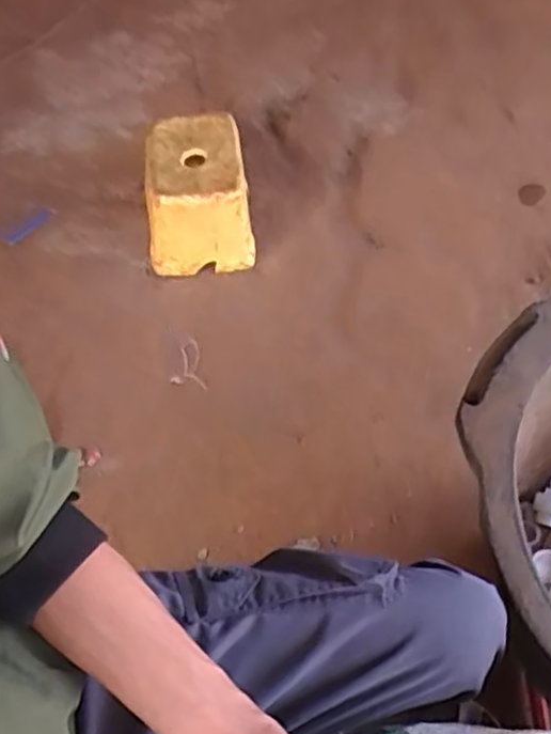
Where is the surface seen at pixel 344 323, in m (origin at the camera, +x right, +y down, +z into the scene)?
(0.127, -0.071, 1.402)

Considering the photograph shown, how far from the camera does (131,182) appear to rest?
1704 millimetres

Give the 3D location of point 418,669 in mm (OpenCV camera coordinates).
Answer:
(108, 226, 512)

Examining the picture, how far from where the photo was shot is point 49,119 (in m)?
1.852

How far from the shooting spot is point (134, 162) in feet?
5.666

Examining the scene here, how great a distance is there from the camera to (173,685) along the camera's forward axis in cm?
41.4

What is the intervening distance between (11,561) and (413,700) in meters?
0.319

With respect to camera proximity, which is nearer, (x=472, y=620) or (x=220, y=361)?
(x=472, y=620)

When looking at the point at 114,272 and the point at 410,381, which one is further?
the point at 114,272

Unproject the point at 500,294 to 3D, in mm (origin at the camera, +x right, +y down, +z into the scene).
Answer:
(475, -140, 1618)

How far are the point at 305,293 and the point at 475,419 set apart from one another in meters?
0.778

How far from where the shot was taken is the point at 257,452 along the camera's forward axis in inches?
50.14

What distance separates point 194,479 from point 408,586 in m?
0.764

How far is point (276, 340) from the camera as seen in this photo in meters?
1.372

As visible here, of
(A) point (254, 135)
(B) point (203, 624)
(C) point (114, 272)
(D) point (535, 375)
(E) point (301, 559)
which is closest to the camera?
(B) point (203, 624)

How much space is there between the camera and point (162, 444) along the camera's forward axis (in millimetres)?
1295

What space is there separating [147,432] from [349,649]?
0.865 m

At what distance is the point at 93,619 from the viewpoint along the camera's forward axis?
16.64 inches

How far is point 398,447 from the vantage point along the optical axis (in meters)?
1.216

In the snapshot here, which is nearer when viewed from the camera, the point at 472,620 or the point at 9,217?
the point at 472,620

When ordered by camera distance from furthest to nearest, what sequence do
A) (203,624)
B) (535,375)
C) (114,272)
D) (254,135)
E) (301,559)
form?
1. (254,135)
2. (114,272)
3. (535,375)
4. (301,559)
5. (203,624)

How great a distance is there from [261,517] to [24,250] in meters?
0.771

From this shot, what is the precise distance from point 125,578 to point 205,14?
6.244ft
